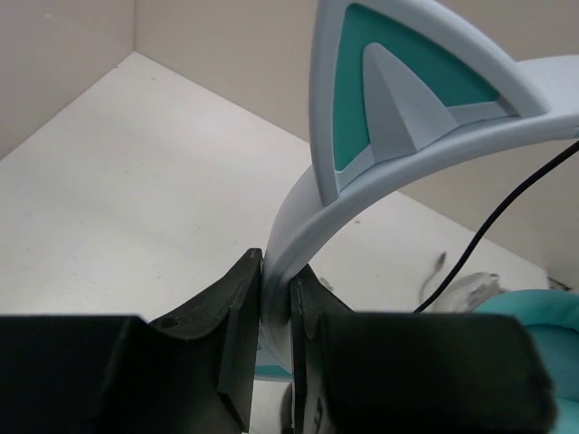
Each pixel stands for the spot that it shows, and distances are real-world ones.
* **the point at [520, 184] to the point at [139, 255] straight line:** 69.6 cm
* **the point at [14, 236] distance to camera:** 47.4 cm
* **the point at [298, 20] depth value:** 59.2 cm
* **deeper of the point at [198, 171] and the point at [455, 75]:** the point at [198, 171]
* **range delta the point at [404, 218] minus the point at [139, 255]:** 25.4 cm
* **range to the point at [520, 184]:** 67.9 cm
